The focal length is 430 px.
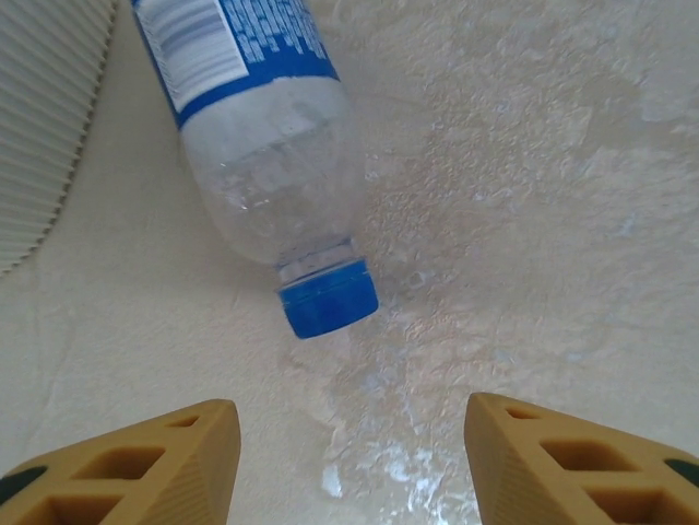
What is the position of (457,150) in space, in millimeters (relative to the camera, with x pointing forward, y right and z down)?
(163, 43, -42)

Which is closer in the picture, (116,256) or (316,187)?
(316,187)

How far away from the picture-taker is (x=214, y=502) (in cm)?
7.9

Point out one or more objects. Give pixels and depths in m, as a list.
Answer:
- blue cap [326, 304]: 0.128 m

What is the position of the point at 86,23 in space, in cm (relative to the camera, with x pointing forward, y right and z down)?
(16.1, -9.9, -9.0)

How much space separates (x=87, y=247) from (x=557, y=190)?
18.6 cm

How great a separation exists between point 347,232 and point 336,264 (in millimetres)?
13

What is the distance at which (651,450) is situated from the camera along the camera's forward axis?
0.065 meters

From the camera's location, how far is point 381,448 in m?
0.157

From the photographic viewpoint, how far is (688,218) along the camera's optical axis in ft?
0.506

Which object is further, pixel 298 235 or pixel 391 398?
pixel 391 398

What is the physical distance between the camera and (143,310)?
0.551 ft

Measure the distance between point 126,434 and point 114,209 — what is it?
123 mm

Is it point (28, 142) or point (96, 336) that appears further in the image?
point (96, 336)

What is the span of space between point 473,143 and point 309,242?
0.252ft

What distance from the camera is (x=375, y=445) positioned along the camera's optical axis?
0.515ft

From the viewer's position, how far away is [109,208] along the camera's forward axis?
172mm

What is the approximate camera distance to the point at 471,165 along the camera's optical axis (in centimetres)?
16.2
